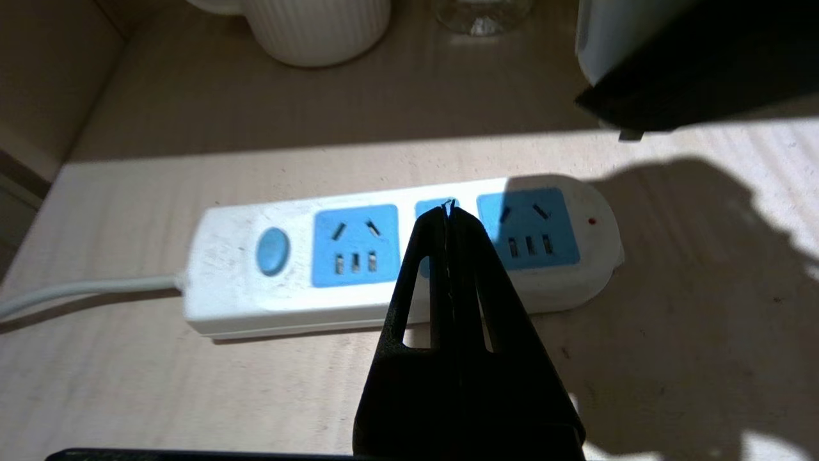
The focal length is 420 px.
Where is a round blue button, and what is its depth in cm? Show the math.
Pixel: (274, 244)
Endpoints: (256, 251), (288, 251)
Size in the image = 288 − 256 = 32 px
Actual size ≈ 1.2 cm
Depth = focal length × actual size / size in the image = 420 × 1.2 / 32 = 15.8 cm
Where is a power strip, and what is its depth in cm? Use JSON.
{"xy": [294, 263], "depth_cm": 15.6}
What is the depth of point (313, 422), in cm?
16.3
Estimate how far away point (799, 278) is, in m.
0.18
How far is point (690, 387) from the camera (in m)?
0.16
